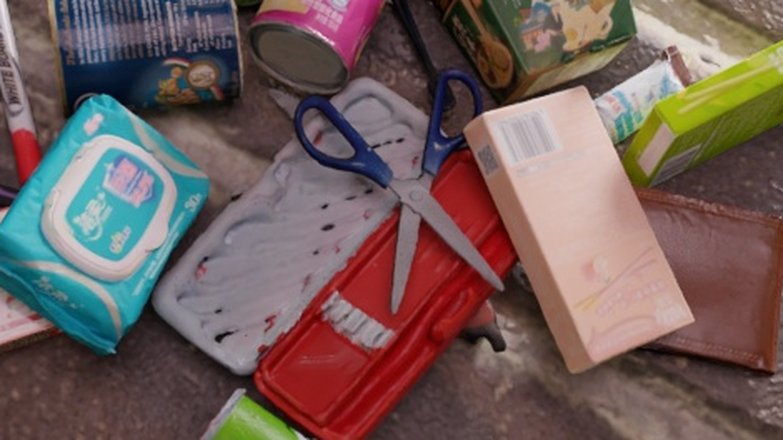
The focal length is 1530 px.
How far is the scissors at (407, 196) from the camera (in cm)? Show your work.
Opposite edges: (458, 72), (494, 291)
True size across the view ~ 13.0 cm
Size in pixels = sqrt((494 - 458)**2 + (291 - 72)**2) = 222 px
Distance = focal length * true size / size in pixels = 1530 * 13.0 / 222 = 89.6 cm
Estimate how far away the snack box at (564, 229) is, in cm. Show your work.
Opposite edges: (526, 101), (635, 349)
True size across the view ~ 15.8 cm
Size in pixels = sqrt((635 - 526)**2 + (349 - 101)**2) = 271 px
Distance = focal length * true size / size in pixels = 1530 * 15.8 / 271 = 89.2 cm
